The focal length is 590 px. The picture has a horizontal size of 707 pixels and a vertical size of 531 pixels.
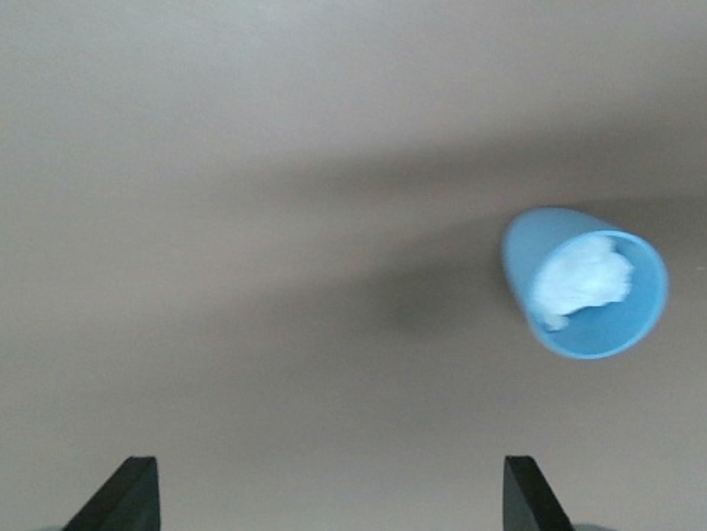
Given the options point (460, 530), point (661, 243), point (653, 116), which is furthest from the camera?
point (460, 530)

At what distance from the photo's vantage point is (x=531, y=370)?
462 mm

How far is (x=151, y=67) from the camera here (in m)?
0.378

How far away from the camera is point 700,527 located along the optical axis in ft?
1.709

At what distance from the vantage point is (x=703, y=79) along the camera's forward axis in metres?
0.388

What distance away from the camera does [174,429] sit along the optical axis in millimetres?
472

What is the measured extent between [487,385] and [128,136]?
32.4 centimetres

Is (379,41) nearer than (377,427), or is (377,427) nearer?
(379,41)

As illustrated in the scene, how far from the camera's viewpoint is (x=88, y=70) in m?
0.378

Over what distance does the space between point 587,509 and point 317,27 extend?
45.4 cm

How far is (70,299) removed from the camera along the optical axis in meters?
0.432

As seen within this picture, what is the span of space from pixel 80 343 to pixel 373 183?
0.250 meters

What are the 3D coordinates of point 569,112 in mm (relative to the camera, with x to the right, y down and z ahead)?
(148, -105, 394)

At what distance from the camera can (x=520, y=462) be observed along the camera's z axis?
142 mm

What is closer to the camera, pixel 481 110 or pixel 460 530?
pixel 481 110

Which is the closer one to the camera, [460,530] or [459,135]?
[459,135]

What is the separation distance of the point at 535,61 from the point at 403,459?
12.79 inches

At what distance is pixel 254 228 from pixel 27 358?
7.97 inches

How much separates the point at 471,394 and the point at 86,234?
31.3 centimetres

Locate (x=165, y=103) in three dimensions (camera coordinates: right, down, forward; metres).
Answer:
(-0.125, -0.108, 0.386)

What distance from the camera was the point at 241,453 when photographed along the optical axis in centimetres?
48.1

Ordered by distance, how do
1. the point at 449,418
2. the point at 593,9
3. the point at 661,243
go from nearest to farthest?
the point at 593,9 < the point at 661,243 < the point at 449,418

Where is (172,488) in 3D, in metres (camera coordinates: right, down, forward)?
(-0.149, 0.184, 0.491)
